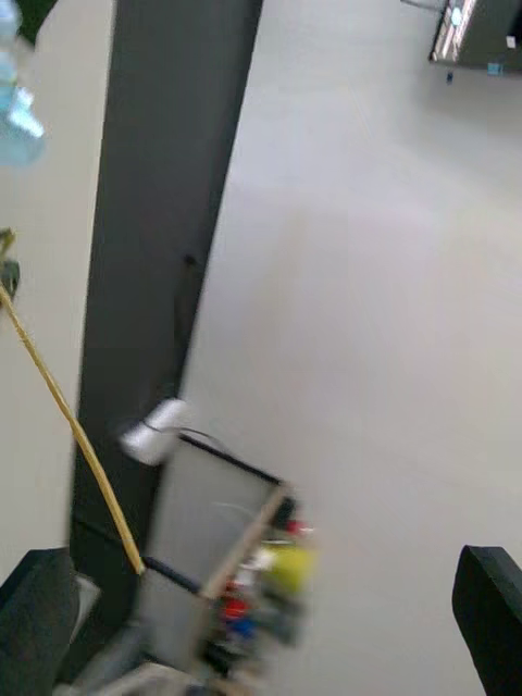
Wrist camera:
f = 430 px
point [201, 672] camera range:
1.56 m
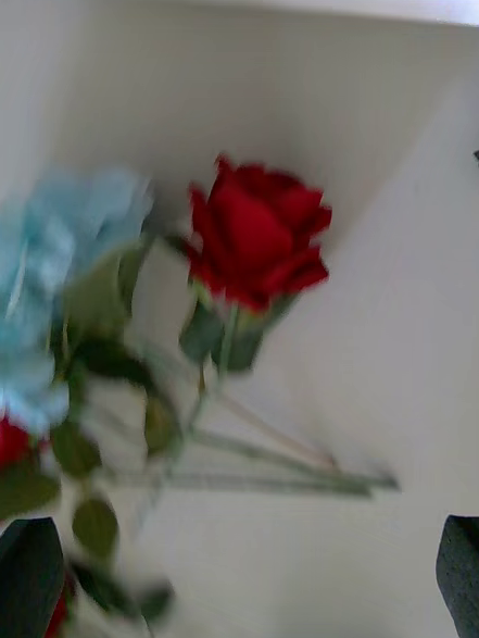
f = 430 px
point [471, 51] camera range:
0.20 m
